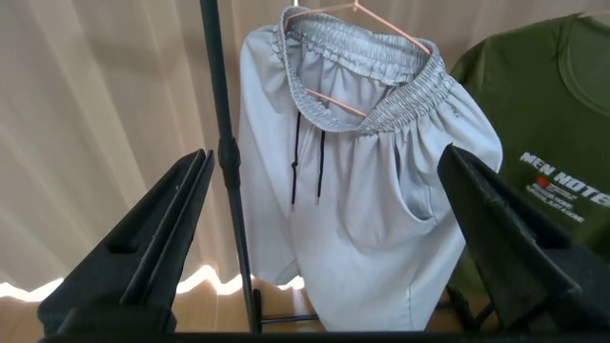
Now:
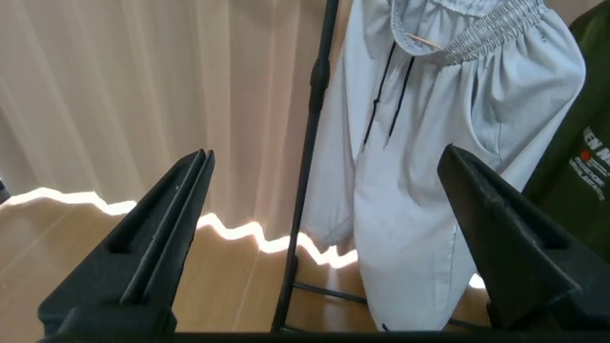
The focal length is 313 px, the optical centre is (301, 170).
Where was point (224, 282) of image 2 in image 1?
out of view
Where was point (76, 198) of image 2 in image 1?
out of view
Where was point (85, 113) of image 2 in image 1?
out of view
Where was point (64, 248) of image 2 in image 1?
out of view
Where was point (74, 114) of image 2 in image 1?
out of view
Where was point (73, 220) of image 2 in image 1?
out of view
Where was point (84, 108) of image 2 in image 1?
out of view
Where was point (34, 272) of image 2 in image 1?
out of view
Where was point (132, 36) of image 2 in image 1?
out of view
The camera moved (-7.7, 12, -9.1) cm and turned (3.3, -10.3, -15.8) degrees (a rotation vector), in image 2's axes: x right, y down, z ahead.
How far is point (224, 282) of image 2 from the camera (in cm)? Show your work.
Same point in image 1: out of view, so can't triangulate
Depth ≈ 110.8 cm
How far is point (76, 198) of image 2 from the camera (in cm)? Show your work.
Same point in image 1: out of view, so can't triangulate
Depth ≈ 130.5 cm
